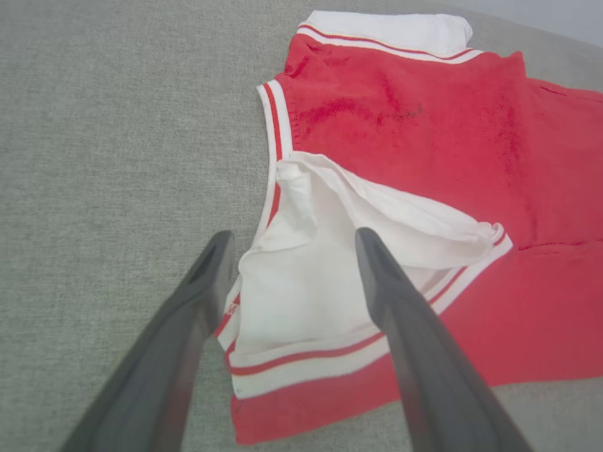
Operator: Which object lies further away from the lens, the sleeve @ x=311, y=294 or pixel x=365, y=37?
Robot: Pixel x=365, y=37
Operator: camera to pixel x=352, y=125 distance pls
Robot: 20.6 cm
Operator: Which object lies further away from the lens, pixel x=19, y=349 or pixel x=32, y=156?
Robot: Pixel x=32, y=156
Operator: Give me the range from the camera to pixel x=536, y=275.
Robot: 19.8 cm
